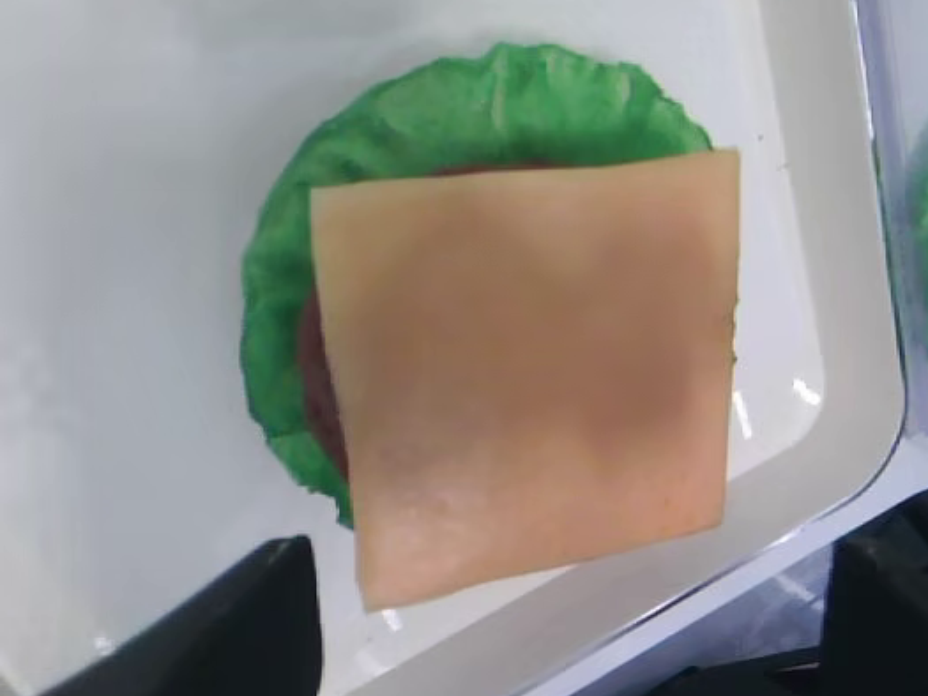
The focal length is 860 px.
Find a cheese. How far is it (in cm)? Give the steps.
Position in the image: (527, 324)
Opposite edges: (339, 398), (732, 364)
Apparent size = √((732 - 339)² + (398 - 364)²) = 394 px
Actual size ≈ 8.5 cm
Distance from the camera = focal length × actual size / apparent size = 860 × 8.5 / 394 = 18.6 cm
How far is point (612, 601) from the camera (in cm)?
24.6
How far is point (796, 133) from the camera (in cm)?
23.0
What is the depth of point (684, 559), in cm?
25.3
